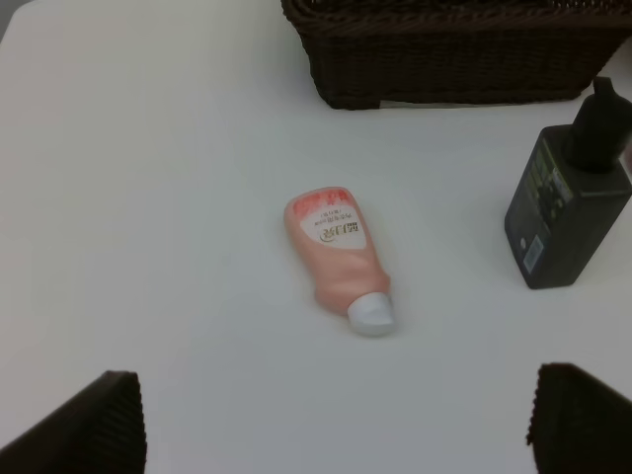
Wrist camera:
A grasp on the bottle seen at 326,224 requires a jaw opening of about 2 inches.
